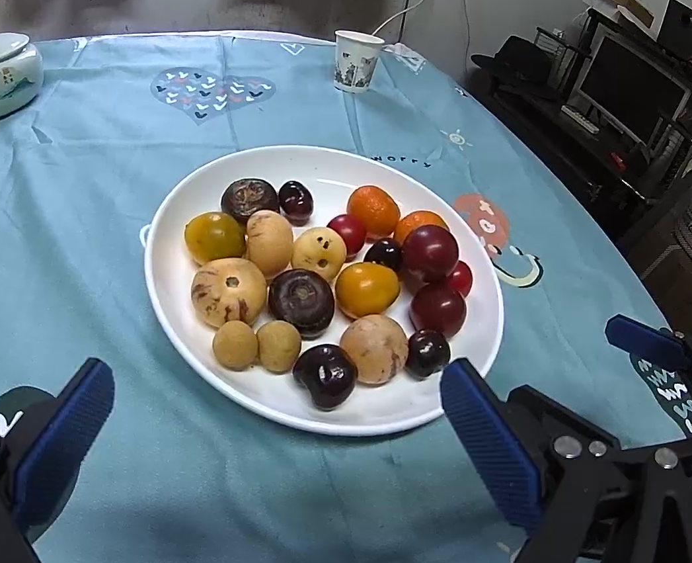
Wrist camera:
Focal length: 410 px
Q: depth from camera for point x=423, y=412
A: around 8.5 in
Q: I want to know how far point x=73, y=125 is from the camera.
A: around 13.6 in
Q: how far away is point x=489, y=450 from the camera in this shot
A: around 3.5 in
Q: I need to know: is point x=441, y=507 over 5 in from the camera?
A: yes
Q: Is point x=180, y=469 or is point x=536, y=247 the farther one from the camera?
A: point x=536, y=247
